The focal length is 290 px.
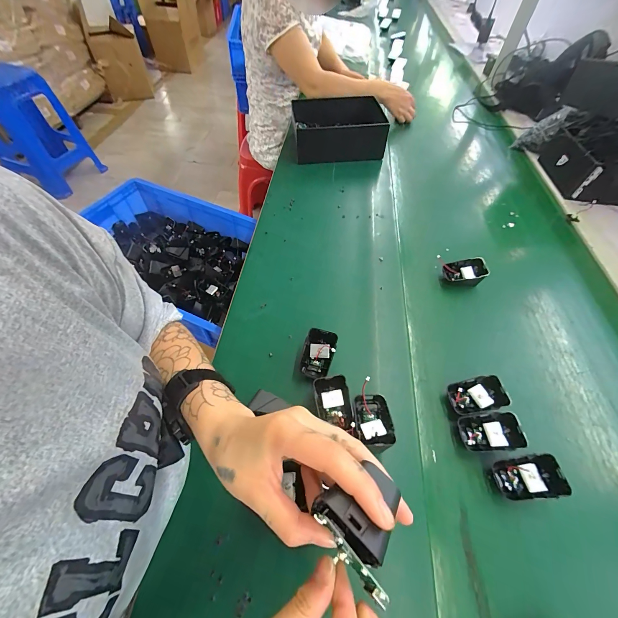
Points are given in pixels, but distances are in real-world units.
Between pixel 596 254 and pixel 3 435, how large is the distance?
2.979 ft

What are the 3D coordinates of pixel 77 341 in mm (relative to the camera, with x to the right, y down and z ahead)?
(-155, 22, 193)

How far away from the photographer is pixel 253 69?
96.3 centimetres

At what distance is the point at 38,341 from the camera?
0.561ft

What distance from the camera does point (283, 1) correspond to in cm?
76.6

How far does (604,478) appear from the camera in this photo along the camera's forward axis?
36.3cm

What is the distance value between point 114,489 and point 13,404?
0.097 metres

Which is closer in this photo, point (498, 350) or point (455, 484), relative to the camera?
point (455, 484)

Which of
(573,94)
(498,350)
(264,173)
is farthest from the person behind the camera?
(264,173)

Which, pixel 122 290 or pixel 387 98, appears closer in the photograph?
pixel 122 290

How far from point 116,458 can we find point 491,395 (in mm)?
424

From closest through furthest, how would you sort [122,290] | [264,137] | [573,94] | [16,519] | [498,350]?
[16,519] → [122,290] → [498,350] → [573,94] → [264,137]

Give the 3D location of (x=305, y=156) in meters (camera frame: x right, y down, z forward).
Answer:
(-0.010, -0.393, 0.741)

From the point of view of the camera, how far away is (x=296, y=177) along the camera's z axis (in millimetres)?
725

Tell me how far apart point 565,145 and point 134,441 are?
3.498ft

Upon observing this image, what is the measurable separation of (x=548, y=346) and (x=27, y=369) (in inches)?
24.77

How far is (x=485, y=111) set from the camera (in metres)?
1.037

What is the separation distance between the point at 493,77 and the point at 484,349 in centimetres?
128.3

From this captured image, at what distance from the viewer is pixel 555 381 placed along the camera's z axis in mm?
434

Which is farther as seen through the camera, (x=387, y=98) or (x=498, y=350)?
(x=387, y=98)

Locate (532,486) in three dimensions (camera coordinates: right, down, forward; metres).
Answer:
(0.261, 0.208, 0.337)

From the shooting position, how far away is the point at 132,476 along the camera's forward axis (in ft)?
0.726

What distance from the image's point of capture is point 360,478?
0.162 meters
